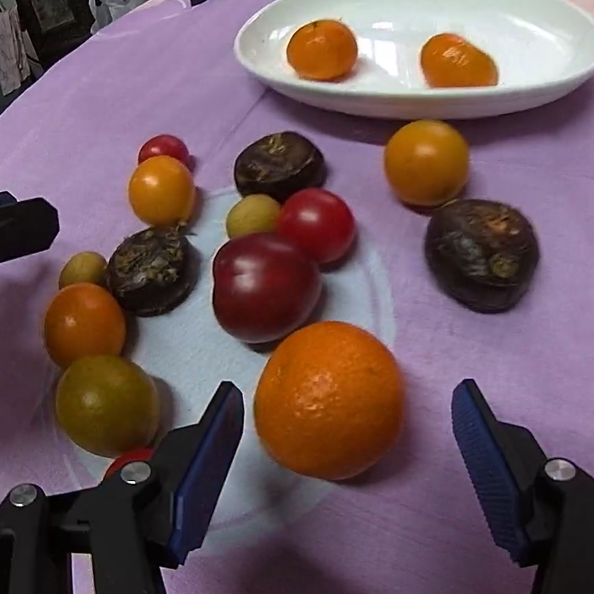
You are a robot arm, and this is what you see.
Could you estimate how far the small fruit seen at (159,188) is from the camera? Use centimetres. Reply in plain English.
Looking through the camera, the small fruit seen at (159,188) is about 17.9 cm away.

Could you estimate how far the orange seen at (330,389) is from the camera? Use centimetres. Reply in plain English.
Looking through the camera, the orange seen at (330,389) is about 9.8 cm away.

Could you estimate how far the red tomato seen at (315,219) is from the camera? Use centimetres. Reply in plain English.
Looking through the camera, the red tomato seen at (315,219) is about 15.6 cm away.

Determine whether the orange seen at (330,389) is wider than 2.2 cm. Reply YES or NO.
YES.

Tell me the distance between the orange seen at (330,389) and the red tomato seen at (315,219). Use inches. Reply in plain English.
The straight-line distance between the orange seen at (330,389) and the red tomato seen at (315,219) is 3.0 in.

